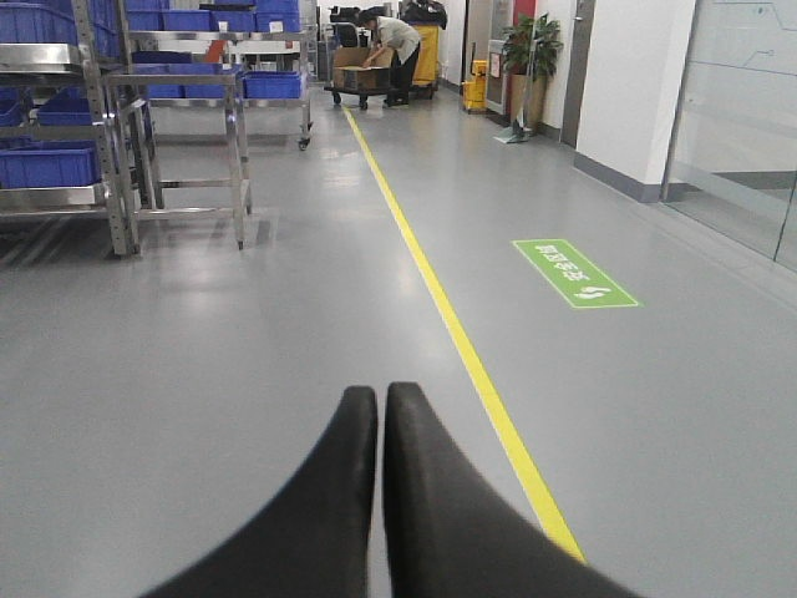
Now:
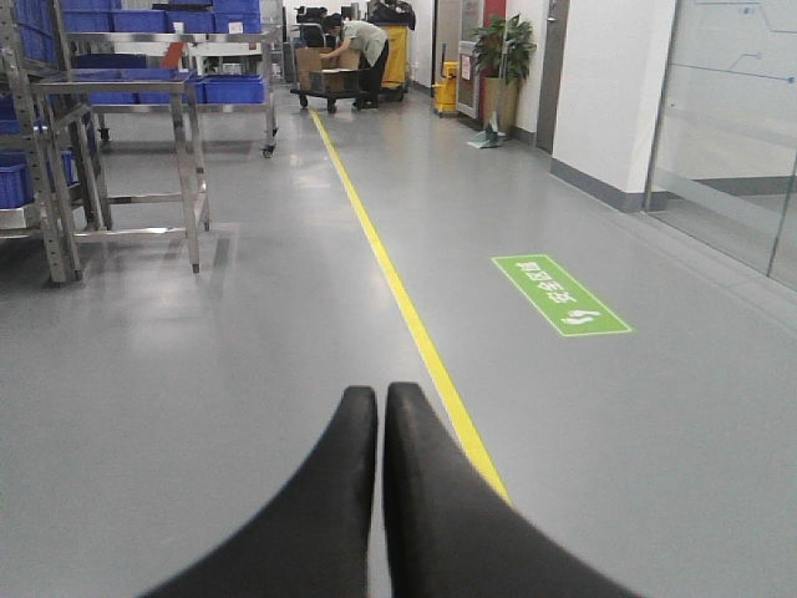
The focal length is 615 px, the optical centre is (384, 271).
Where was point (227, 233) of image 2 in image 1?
[267, 216]
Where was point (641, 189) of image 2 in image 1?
[659, 181]
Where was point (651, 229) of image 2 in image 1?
[668, 219]
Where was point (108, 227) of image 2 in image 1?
[161, 208]
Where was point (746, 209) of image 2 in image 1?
[757, 199]
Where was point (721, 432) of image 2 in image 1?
[714, 390]
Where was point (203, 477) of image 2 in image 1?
[254, 411]
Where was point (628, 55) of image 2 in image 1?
[649, 53]
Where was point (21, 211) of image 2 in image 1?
[91, 188]
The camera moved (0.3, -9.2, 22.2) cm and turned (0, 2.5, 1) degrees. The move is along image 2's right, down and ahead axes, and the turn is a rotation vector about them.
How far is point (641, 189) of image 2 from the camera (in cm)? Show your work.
In image 1: (659, 181)
Lens distortion: small
Without the rotation = (659, 181) rotated by (0, -2.5, -1) degrees = (626, 178)
Disparity in x = 626 − 641 = -15 px
Pixels from centre = 626 − 384 = 242 px
Depth = (focal length × move right − pixels from centre × move ahead) ÷ disparity = (615 × 0.3 − 242 × 22.2) ÷ (-15) = (184.5 − 5372.4) ÷ (-15) = -5187.9 ÷ (-15) = 345.9 cm
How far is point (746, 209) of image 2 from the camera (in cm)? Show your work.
In image 1: (757, 199)
Lens distortion: small
Without the rotation = (757, 199) rotated by (0, -2.5, -1) degrees = (720, 195)
Disparity in x = 720 − 746 = -26 px
Pixels from centre = 720 − 384 = 336 px
Depth = (focal length × move right − pixels from centre × move ahead) ÷ disparity = (615 × 0.3 − 336 × 22.2) ÷ (-26) = (184.5 − 7459.2) ÷ (-26) = -7274.7 ÷ (-26) = 279.8 cm
